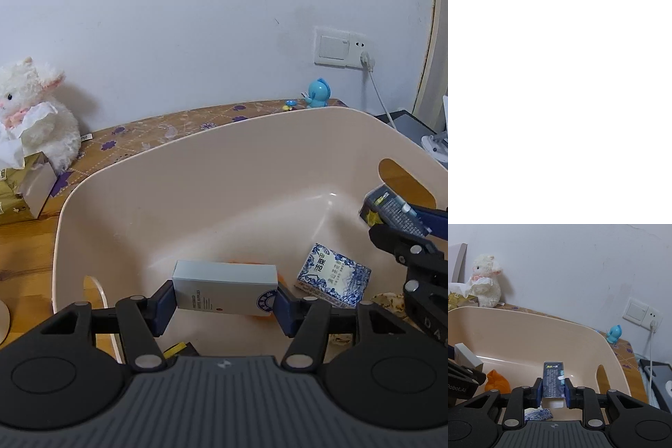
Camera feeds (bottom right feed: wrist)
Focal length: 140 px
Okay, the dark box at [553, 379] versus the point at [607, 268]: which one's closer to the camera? That's the dark box at [553, 379].
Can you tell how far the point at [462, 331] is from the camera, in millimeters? Its depth is about 246 millimeters.
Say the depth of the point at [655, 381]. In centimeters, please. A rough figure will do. 42 centimeters.
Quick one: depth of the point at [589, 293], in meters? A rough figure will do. I'd estimate 0.52 meters.
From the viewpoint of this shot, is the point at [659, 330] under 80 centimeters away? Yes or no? yes
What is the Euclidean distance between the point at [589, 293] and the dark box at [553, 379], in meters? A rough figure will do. Roughly 0.45 meters.
